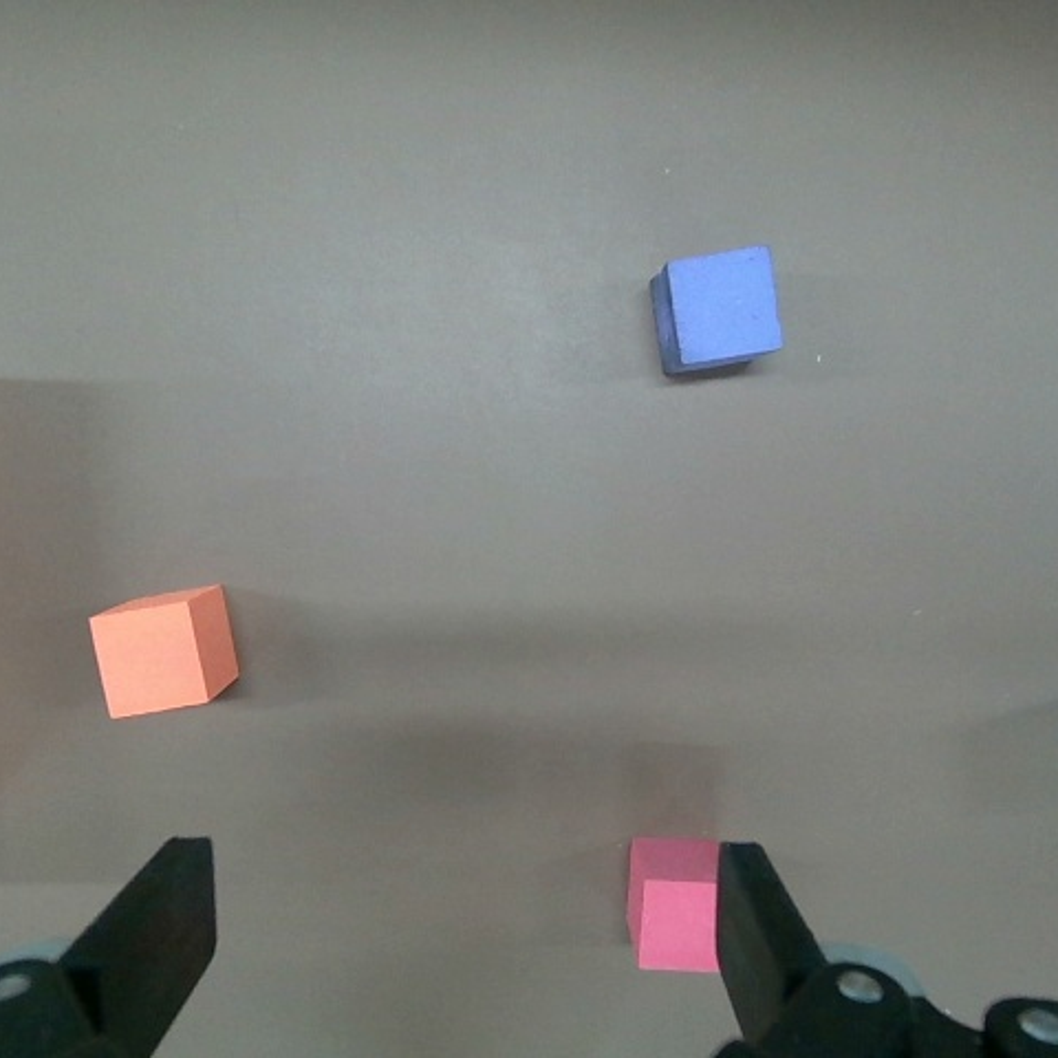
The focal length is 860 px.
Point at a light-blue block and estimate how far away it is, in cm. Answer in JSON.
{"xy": [715, 303], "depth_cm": 48.0}
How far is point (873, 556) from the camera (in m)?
0.557
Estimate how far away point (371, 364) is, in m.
0.538
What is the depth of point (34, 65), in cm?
51.5
